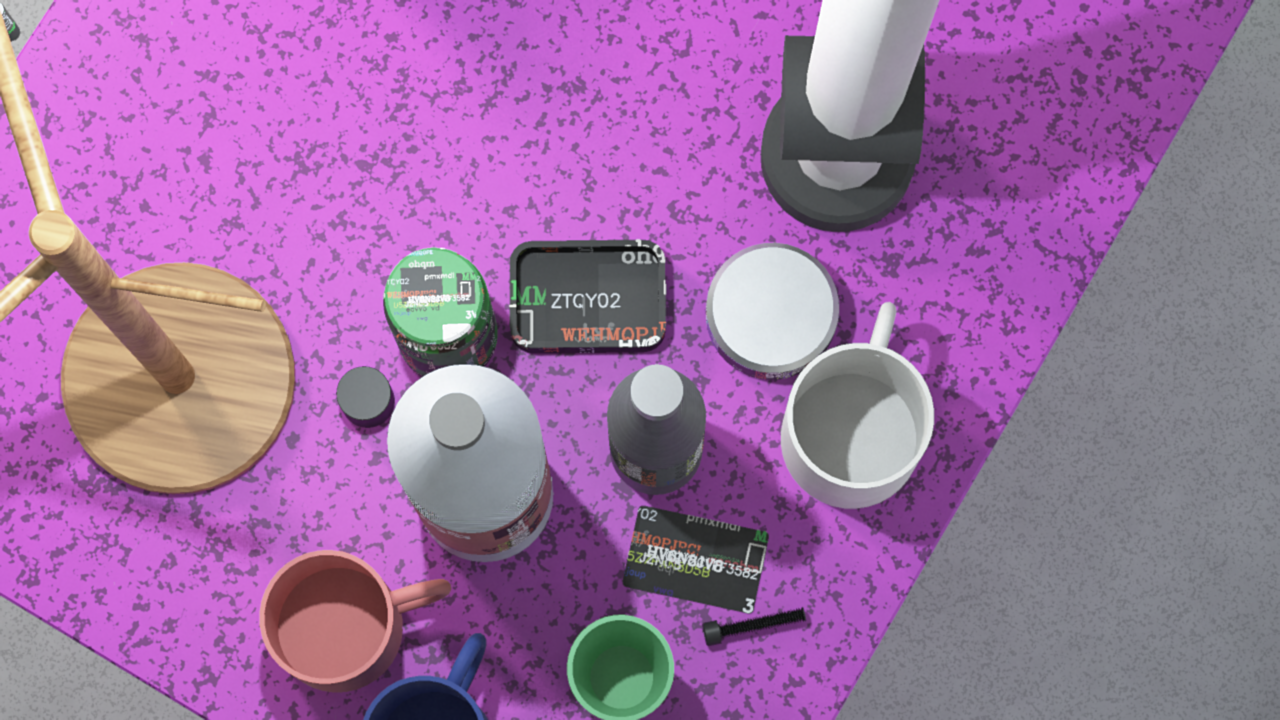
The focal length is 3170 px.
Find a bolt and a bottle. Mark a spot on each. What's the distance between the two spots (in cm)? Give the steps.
Bolt: pixel (750, 625), depth ≈ 201.7 cm
Bottle: pixel (656, 429), depth ≈ 186.4 cm
Gap in the image plane ≈ 14.2 cm
Depth gap = 201.7 − 186.4 = 15.3 cm
Total distance = √(gap in the image plane² + depth gap²) = √(14.2² + 15.3²) = 20.9 cm
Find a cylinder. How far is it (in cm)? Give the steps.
Location: (365, 396)
Edge pixels: (351, 369), (379, 424)
Apparent size = √((379 − 351)² + (424 − 369)²) = 62 px
True size ≈ 4.0 cm
Depth = focal length × true size / apparent size = 3170 × 4.0 / 62 = 204.5 cm
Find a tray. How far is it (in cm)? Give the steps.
Location: (587, 296)
Edge pixels: (510, 297), (664, 295)
Apparent size = √((664 − 510)² + (297 − 295)²) = 154 px
True size ≈ 10.0 cm
Depth = focal length × true size / apparent size = 3170 × 10.0 / 154 = 205.8 cm
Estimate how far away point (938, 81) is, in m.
2.09
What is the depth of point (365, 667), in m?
1.95
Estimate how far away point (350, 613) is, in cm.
202.6
